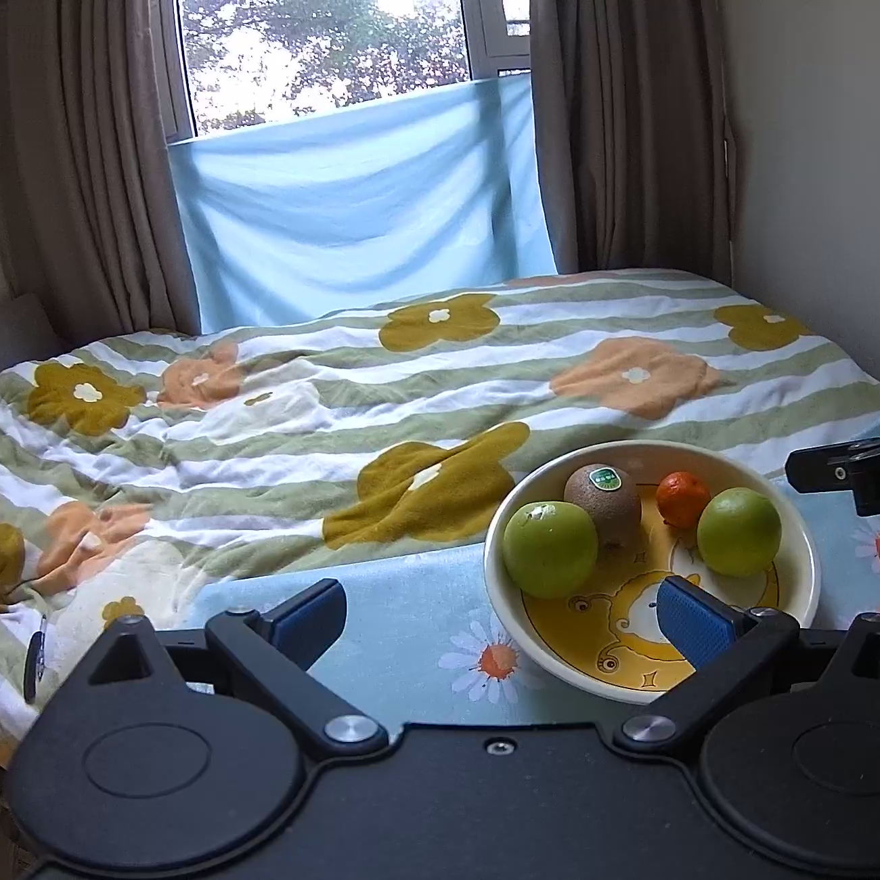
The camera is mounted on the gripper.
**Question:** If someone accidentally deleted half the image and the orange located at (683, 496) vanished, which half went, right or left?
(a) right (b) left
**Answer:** (a) right

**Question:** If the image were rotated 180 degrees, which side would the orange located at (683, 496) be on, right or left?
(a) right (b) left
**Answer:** (b) left

